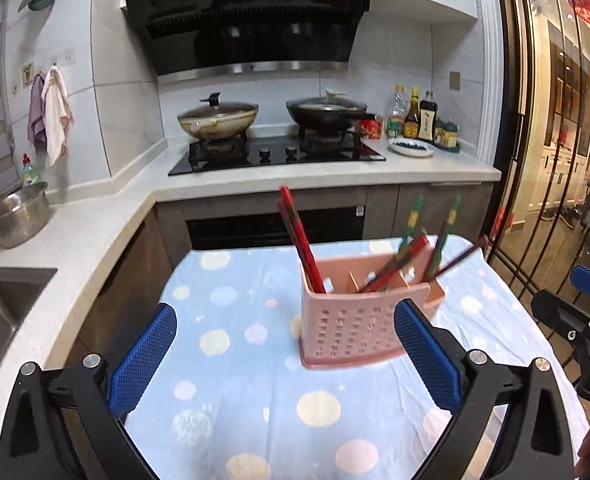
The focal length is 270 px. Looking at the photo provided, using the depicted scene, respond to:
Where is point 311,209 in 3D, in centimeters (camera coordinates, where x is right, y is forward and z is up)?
(5.4, 84.5, 9.5)

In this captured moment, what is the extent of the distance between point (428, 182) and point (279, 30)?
0.839 meters

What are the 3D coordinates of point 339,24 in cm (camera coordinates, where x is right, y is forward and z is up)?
(19.6, 82.5, 87.8)

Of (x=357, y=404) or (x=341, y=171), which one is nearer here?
(x=357, y=404)

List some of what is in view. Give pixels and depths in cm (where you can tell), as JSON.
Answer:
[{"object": "pink perforated utensil caddy", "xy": [352, 327], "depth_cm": 28.6}, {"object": "gas hob", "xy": [278, 155], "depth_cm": 92.6}, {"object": "blue polka-dot cloth", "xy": [239, 398], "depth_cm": 29.2}, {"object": "steel pot", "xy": [17, 216]}]

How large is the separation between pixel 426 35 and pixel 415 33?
0.074 metres

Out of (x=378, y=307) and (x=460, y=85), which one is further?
(x=460, y=85)

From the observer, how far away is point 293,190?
0.792m

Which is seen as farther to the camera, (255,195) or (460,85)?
(460,85)

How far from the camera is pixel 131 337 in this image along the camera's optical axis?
0.255 feet

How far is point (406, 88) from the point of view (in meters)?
1.112

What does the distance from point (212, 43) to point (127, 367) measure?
1.190m

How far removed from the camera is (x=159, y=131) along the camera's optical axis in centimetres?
108.0

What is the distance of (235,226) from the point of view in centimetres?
84.1

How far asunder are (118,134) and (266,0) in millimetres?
692

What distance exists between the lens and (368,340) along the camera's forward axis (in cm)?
30.8

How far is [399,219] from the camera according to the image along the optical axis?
91.6cm

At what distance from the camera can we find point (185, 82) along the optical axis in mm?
1022
